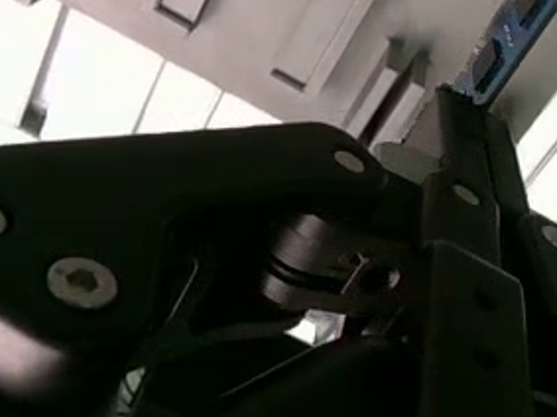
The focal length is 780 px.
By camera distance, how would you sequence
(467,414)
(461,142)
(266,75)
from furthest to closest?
(266,75) → (461,142) → (467,414)

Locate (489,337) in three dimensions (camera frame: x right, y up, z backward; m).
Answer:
(0.023, -0.014, -0.084)

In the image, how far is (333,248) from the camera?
10.7 centimetres

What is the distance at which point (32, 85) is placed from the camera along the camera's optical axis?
1.037 ft

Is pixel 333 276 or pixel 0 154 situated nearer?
pixel 0 154

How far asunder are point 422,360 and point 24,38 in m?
0.26

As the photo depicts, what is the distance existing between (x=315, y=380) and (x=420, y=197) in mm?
44

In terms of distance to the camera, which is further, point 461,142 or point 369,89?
point 369,89

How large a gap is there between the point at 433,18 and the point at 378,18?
0.74 inches

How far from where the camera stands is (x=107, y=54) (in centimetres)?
30.1

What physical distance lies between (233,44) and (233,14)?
1.1cm

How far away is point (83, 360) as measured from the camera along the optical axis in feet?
0.23

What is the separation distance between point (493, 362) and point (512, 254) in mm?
41

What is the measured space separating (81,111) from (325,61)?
106 millimetres

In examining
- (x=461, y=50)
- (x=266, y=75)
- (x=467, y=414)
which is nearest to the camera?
(x=467, y=414)

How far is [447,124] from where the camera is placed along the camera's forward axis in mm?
143

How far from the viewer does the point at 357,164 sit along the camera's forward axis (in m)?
0.11

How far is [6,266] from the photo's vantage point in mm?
75

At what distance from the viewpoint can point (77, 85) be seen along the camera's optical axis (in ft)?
1.02

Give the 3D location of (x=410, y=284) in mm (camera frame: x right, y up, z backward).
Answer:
(17, -10, -97)

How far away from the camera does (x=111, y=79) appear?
1.008 ft

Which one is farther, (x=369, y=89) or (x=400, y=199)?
(x=369, y=89)

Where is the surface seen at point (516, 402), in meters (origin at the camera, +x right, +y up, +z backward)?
(0.024, -0.020, -0.077)
